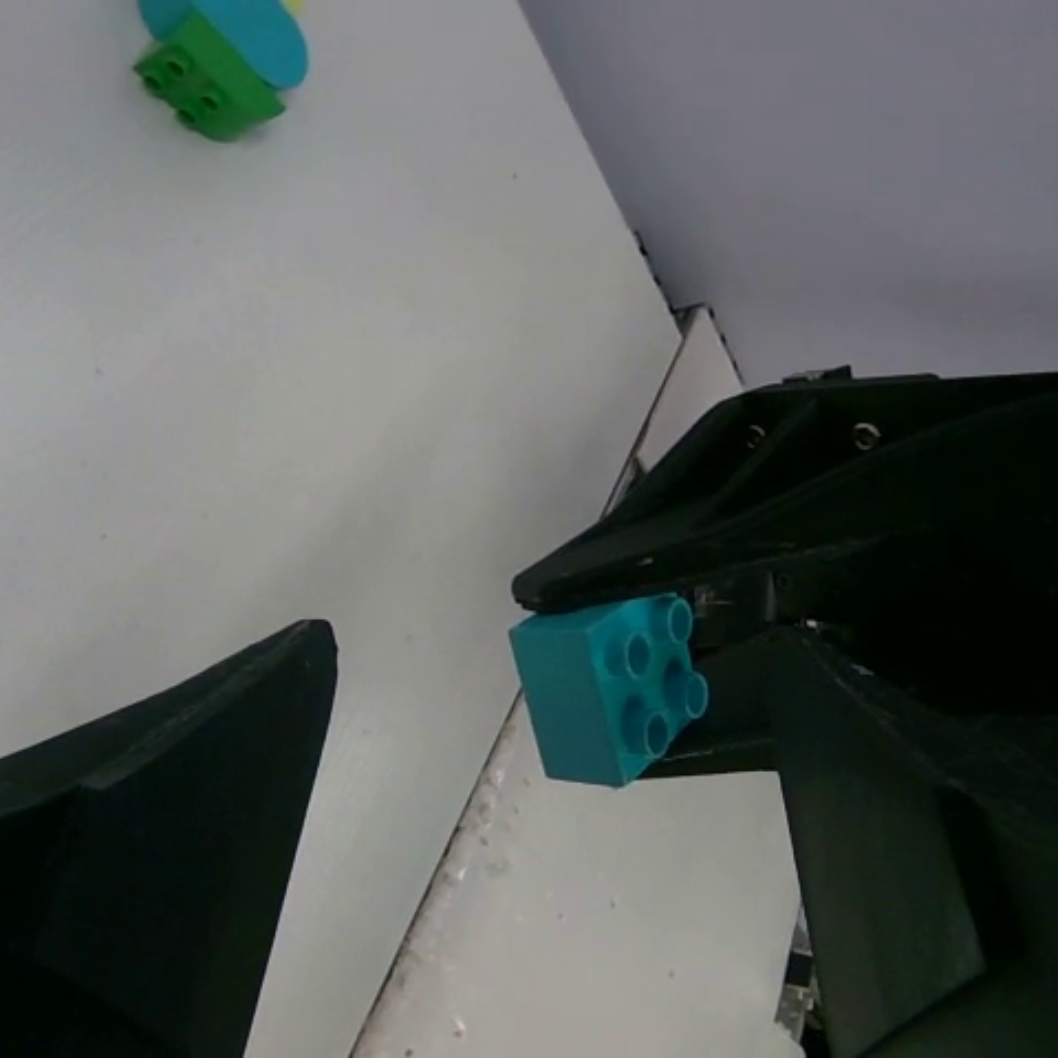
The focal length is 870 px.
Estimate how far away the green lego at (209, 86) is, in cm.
35.4
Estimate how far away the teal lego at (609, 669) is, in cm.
16.3
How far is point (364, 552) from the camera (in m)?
0.428
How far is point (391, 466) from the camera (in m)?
0.445
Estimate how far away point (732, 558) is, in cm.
16.3
